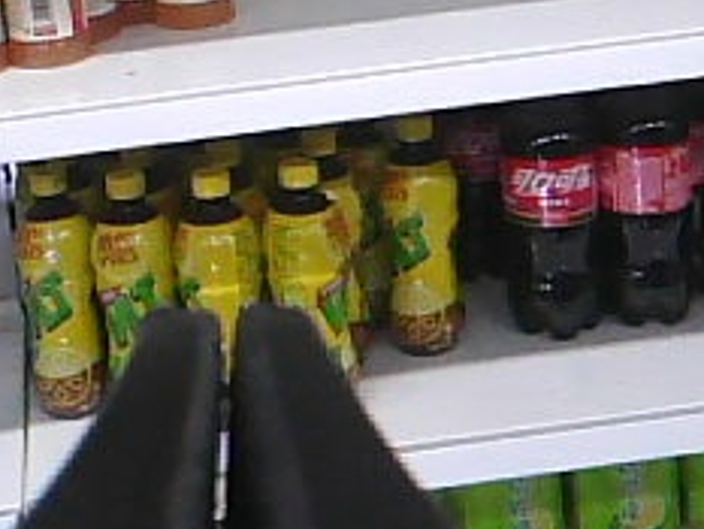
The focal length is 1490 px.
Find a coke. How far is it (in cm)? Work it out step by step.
Location: (548, 134)
Edge pixels: (509, 220), (594, 218)
Size in the image = √((594 − 509)² + (220 − 218)²) = 85 px
True size ≈ 6.8 cm
Depth = focal length × true size ÷ size in the image = 1490 × 6.8 ÷ 85 = 119.2 cm
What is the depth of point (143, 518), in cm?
8.4
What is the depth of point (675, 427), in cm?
113.7
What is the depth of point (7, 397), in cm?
125.5
